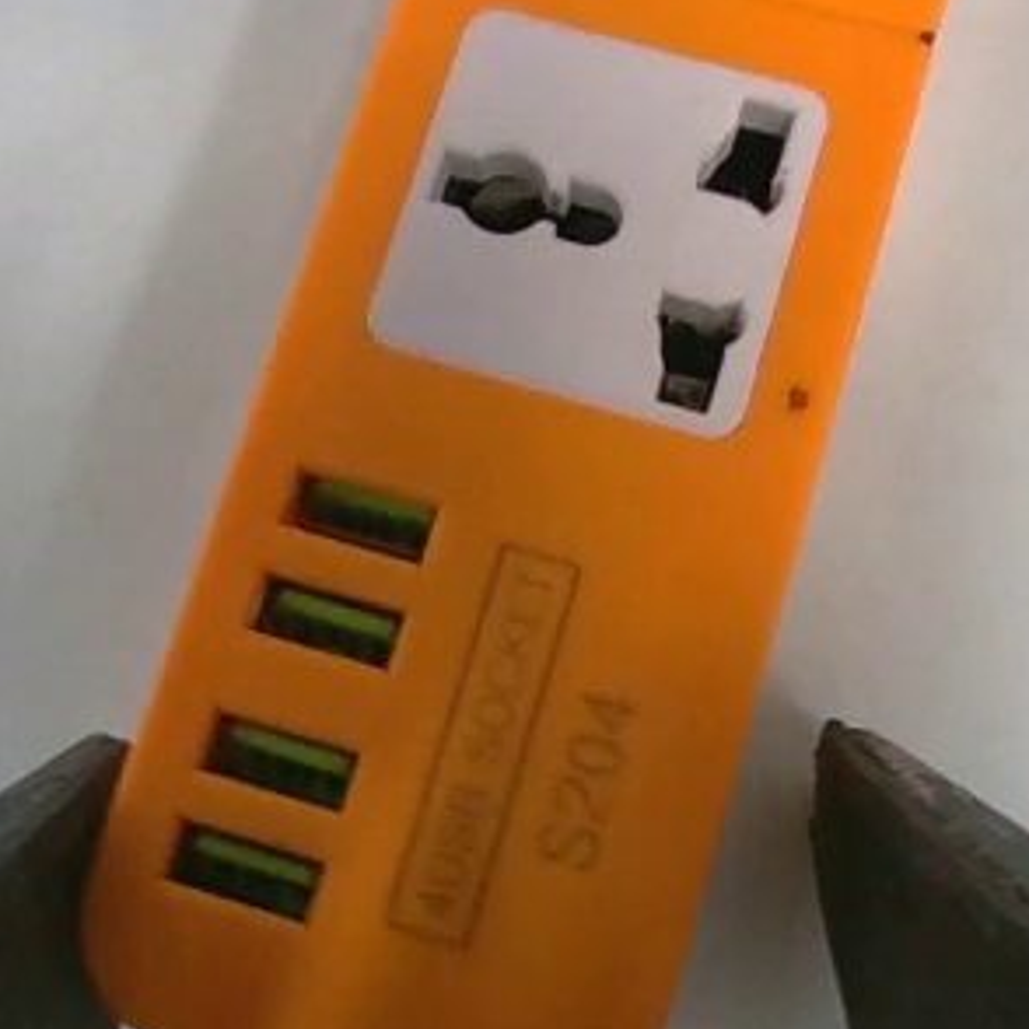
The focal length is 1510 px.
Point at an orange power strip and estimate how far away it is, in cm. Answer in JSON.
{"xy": [446, 726], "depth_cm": 12.0}
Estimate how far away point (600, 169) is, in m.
0.129
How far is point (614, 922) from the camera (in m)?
0.117
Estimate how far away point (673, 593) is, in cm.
12.2
